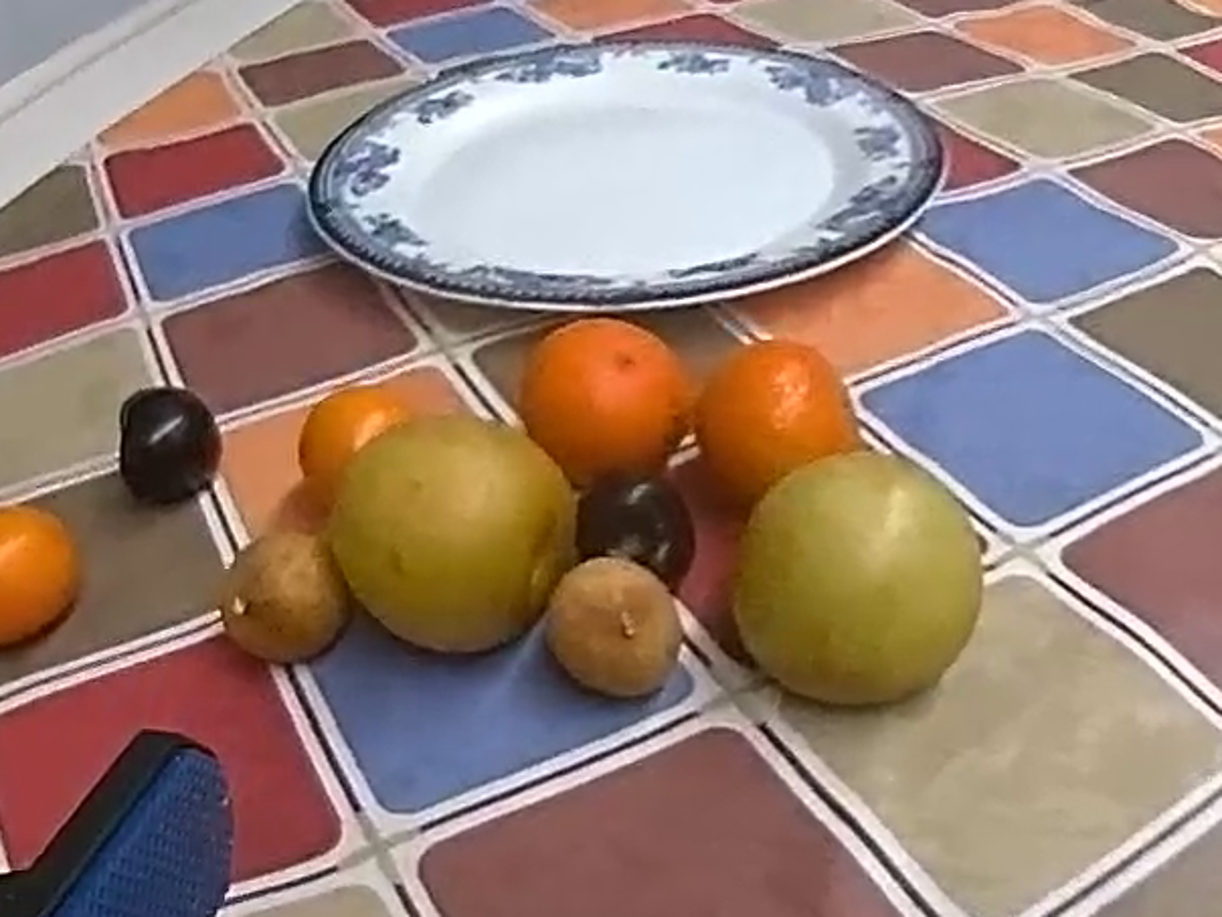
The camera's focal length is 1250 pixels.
[request] The small brown round fruit at <605, 624> is the target. Does the blue-rimmed white plate at <561, 177> need to go farther from the camera or closer to it to reach it? Answer with one word.
[reply] closer
[request] At a 2 inches opening, is the small brown round fruit at <605, 624> narrow enough for the gripper fingers? (yes/no)
[reply] yes
[request] Should the small brown round fruit at <605, 624> go down or up in the frame in order to reach the blue-rimmed white plate at <561, 177>?
[reply] up
